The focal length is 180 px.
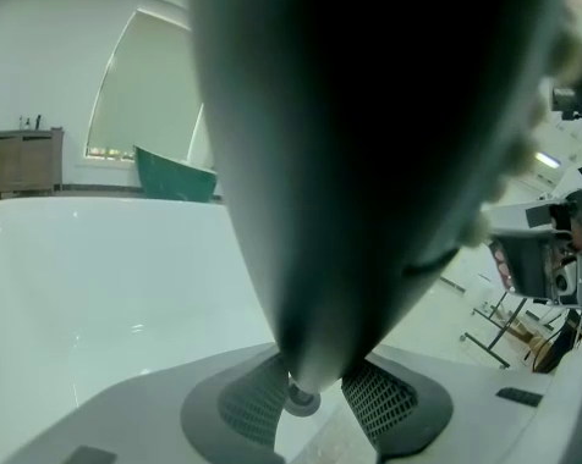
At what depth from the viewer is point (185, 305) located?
684 mm

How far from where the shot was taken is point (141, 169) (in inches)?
74.88

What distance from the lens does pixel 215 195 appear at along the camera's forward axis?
323.7cm

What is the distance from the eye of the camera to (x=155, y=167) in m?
1.945

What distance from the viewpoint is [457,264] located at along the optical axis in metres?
2.664

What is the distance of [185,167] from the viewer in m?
2.144

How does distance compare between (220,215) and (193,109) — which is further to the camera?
(193,109)

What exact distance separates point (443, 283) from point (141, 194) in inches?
204.26

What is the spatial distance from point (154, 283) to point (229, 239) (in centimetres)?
34.1

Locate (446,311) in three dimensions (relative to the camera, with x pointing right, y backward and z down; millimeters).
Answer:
(1836, -1628, 923)

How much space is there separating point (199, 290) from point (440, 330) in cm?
195.5

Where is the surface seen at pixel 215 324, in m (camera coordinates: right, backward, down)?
(-0.329, -0.713, 0.391)

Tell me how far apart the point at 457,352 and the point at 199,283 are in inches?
75.19

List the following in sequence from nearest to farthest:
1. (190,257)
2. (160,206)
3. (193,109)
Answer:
(160,206), (190,257), (193,109)

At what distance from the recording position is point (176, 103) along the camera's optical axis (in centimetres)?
225.2

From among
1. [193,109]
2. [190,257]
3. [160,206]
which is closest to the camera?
[160,206]

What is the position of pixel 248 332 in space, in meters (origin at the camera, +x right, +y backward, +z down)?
(-0.188, -0.725, 0.434)

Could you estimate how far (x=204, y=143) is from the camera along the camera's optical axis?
9.330 ft

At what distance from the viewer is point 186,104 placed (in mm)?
2360

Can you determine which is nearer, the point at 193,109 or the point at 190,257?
the point at 190,257

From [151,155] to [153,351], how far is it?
2.215 meters

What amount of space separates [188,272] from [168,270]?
0.084m
